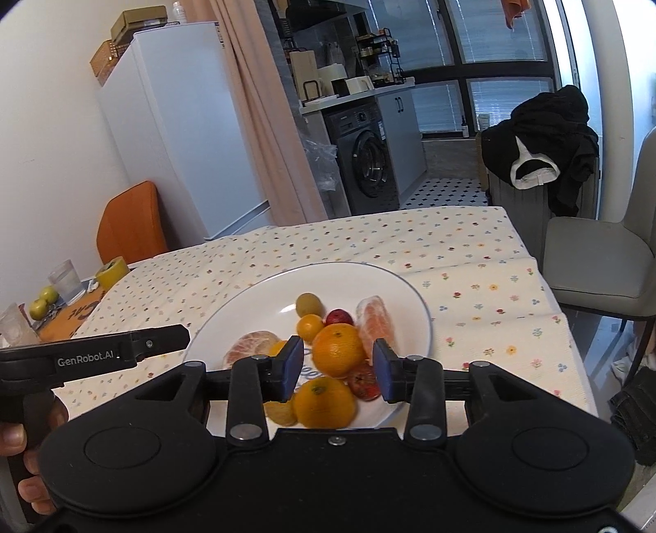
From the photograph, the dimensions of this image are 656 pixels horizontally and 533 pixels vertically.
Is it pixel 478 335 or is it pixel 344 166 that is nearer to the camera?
pixel 478 335

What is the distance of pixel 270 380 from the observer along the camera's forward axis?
0.093m

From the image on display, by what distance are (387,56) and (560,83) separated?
1.488 metres

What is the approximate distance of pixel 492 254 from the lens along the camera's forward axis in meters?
0.308

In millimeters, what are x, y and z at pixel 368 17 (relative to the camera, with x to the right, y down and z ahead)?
(287, -2337, 2076)

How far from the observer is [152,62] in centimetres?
72.5

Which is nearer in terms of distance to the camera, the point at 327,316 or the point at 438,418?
the point at 438,418

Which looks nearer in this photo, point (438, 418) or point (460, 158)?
point (438, 418)

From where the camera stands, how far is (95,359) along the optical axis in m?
0.116

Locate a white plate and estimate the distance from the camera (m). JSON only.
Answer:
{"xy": [254, 299], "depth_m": 0.302}

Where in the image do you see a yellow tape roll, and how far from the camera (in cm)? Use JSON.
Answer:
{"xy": [111, 271], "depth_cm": 52.1}

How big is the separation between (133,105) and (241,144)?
0.496 metres

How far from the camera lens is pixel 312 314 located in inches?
10.53

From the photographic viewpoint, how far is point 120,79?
2.610 ft

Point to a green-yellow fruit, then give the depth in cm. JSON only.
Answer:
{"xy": [310, 304], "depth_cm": 28.1}

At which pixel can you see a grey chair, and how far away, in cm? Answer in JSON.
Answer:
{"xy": [599, 254], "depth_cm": 64.2}

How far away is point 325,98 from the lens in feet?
4.954

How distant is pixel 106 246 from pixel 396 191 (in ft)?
6.147

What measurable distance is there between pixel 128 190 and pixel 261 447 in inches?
55.92

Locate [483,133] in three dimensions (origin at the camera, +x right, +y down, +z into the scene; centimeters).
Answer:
(52.7, -49.8, 93.4)

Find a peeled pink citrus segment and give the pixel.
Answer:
[250,353]

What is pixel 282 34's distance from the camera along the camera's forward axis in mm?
1247
